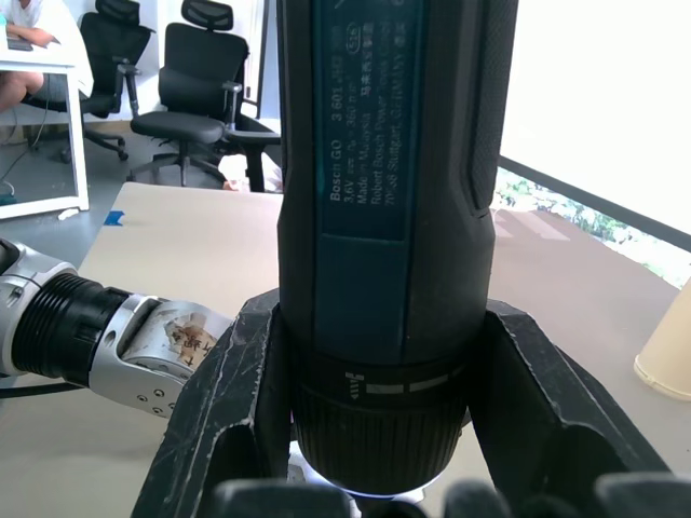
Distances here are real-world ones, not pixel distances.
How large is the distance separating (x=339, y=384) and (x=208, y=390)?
2.2 centimetres

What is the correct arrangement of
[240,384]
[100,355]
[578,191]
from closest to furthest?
[240,384], [100,355], [578,191]

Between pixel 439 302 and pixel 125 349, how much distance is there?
0.19 meters

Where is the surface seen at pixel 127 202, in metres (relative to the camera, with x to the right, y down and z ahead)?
(-0.278, -0.065, 0.534)

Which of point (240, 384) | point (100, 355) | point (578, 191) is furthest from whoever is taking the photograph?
point (578, 191)

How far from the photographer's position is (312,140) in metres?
0.06

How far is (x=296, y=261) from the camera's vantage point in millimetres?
70

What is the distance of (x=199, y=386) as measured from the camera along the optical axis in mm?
63

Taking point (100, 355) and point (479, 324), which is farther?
point (100, 355)

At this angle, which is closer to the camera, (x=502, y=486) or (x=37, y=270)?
(x=502, y=486)

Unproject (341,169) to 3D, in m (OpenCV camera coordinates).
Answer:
(-0.001, -0.012, 0.062)

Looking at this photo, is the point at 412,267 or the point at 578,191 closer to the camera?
the point at 412,267

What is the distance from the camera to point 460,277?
6.6cm

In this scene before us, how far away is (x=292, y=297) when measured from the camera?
73mm

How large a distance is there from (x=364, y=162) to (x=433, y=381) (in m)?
0.04

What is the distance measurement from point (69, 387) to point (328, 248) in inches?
9.45

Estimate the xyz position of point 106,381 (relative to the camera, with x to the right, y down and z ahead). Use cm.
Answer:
(-11.8, 6.3, 20.5)

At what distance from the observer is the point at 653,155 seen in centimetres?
78.4

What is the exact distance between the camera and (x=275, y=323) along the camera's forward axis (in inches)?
3.03

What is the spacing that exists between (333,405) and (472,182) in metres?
0.04

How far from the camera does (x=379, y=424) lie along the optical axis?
2.94 inches

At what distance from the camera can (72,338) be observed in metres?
0.20

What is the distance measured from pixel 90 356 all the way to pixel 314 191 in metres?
0.19
